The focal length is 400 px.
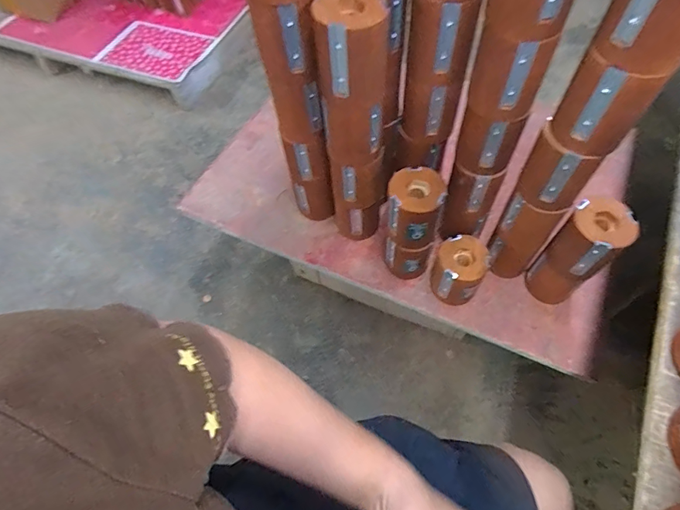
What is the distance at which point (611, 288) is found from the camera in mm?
812

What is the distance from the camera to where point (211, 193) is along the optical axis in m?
0.805

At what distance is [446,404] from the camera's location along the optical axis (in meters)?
0.991

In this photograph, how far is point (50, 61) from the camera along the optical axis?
1.701 meters

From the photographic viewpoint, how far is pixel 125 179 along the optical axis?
1.462m

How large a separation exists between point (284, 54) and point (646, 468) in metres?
0.560

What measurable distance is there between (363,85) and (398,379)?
78.8 cm

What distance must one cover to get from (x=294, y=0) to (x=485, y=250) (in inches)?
16.00

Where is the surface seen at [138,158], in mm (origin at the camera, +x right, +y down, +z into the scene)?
(-710, -340, 1478)

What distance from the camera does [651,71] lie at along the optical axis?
336mm

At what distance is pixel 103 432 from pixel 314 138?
49.7 centimetres

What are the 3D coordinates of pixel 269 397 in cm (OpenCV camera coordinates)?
(-5.3, 10.9, 31.1)

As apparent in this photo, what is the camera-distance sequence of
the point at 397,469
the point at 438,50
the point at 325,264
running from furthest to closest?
the point at 325,264
the point at 438,50
the point at 397,469

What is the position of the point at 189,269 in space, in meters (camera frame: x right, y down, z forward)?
(-0.455, 0.045, 1.258)

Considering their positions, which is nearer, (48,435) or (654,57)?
(48,435)

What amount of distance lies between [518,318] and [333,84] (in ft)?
1.525

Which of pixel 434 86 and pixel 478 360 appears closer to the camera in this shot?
pixel 434 86

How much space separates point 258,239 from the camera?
747mm

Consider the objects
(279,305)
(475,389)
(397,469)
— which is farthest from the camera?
(279,305)

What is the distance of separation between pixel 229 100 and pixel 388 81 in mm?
1198

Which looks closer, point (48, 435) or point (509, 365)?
point (48, 435)

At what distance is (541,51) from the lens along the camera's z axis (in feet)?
1.262

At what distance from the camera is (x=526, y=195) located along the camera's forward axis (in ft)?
1.665
